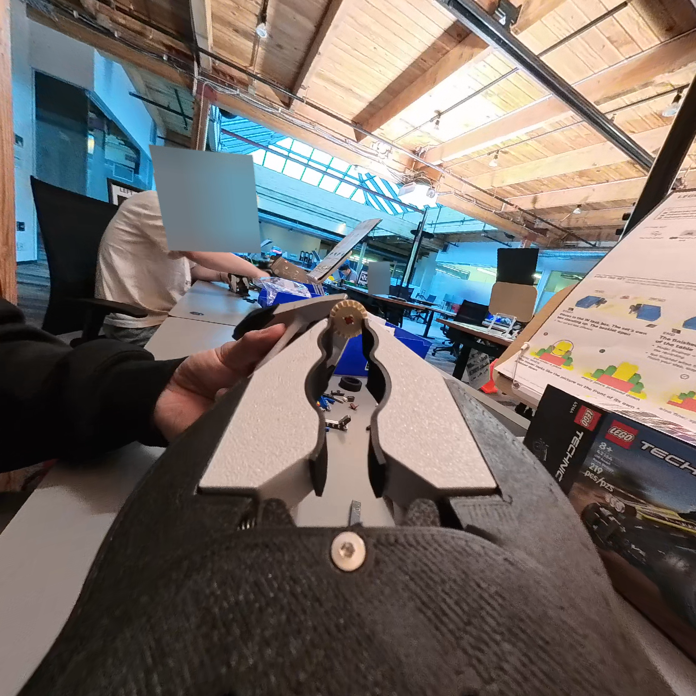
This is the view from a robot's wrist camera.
Camera distance of the spot at (0,378)? In cm, please. Answer in a sentence. -> Judging by eye, the spot at (0,378) is 23.7cm from the camera.
The spot at (465,327) and the spot at (193,306): distance? In cm, please. Answer in a sentence. -> The real-world distance between the spot at (465,327) and the spot at (193,306) is approximately 187.8cm.
Give me the difference in range between the spot at (210,107) and the spot at (188,305), the first being farther. In cm, please. Answer in a sentence. -> From the camera, the spot at (210,107) is more distant than the spot at (188,305) by 346.4cm.
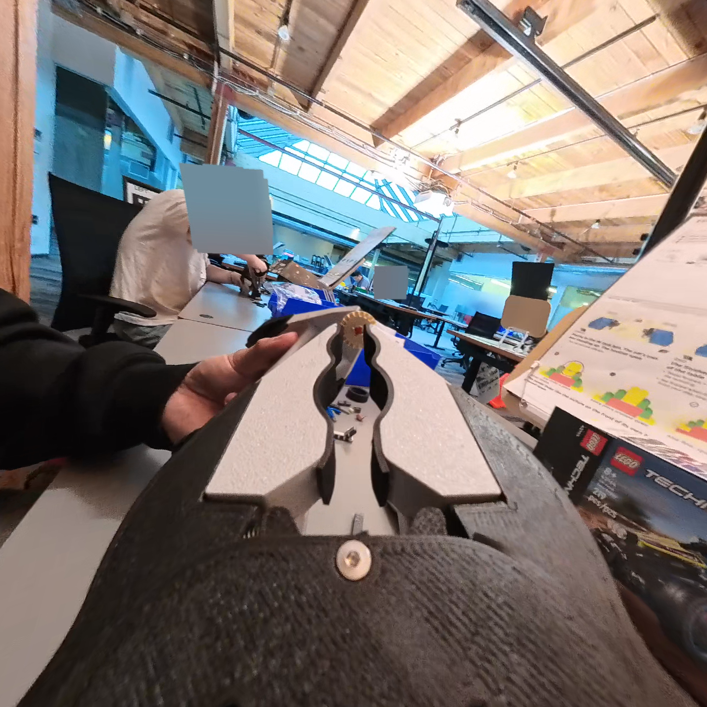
Camera distance of the spot at (160,350)? In cm, please. Answer in a sentence. -> Judging by eye, the spot at (160,350) is 51.9cm from the camera.
The spot at (345,32) and the spot at (194,308): distance? In cm, please. Answer in a sentence. -> The real-world distance between the spot at (345,32) and the spot at (194,308) is approximately 384.8cm.
Give me the difference in range between the spot at (665,84) and the spot at (194,308), the first being farther. In cm, please. Answer in a sentence. -> From the camera, the spot at (665,84) is more distant than the spot at (194,308) by 175.3cm.
